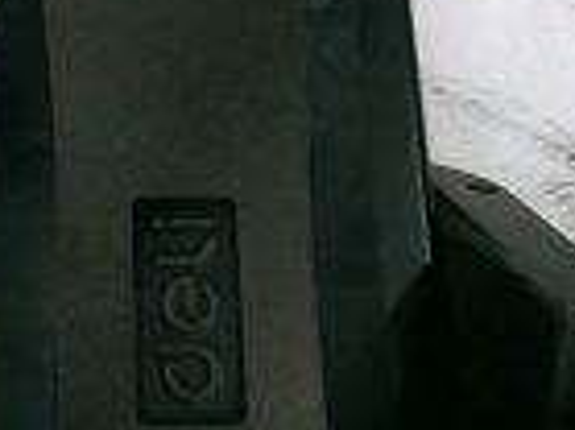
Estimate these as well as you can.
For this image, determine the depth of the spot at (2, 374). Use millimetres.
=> 70
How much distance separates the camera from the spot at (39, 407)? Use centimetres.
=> 7.0
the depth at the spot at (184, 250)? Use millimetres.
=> 75
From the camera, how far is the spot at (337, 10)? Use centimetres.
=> 8.5
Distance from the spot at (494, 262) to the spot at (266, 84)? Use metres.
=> 0.024
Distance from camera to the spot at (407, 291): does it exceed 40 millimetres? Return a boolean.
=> true
